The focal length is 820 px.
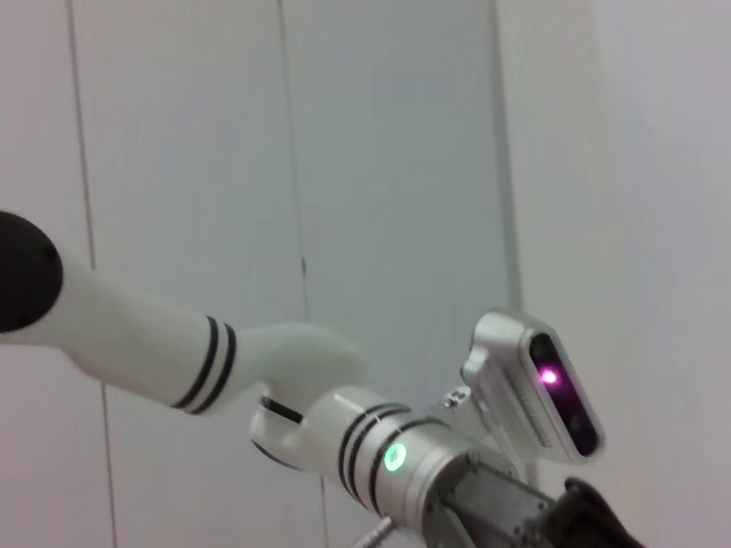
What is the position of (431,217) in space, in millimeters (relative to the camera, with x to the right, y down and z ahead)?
(96, -83, 1196)

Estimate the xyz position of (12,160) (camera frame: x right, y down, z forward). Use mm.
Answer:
(-516, -166, 1218)

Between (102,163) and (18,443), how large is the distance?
1.442 ft

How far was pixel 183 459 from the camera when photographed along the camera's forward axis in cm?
125.2

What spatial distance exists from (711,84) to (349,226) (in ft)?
2.027

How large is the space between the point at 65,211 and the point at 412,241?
1.682ft

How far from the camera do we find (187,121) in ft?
3.976

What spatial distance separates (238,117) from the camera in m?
1.210

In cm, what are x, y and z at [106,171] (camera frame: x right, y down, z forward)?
(-38.1, -15.1, 121.9)

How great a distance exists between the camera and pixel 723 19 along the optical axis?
25.75 inches

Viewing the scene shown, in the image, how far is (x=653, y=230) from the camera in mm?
787

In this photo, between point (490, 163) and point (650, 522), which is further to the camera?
point (490, 163)

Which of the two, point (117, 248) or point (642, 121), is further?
point (117, 248)

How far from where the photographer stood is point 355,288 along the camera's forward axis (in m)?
1.209

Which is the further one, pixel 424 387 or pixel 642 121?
pixel 424 387

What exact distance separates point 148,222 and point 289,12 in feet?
1.210

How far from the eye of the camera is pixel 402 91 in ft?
3.910

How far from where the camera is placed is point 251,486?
125.6 centimetres

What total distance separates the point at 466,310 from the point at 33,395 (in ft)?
2.165

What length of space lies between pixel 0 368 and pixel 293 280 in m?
0.457

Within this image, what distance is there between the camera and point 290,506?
1.260m
